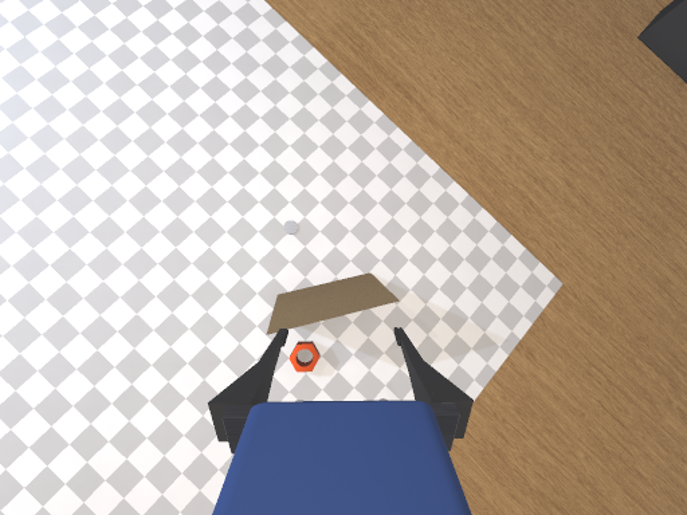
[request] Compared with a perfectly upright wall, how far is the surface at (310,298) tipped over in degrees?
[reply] 19
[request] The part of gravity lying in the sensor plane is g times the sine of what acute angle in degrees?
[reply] 9
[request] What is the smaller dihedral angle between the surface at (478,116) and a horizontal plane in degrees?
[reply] 0
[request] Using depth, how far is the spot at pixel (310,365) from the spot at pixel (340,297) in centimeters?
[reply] 9.7
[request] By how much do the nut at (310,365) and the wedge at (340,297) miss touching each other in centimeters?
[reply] 3.1
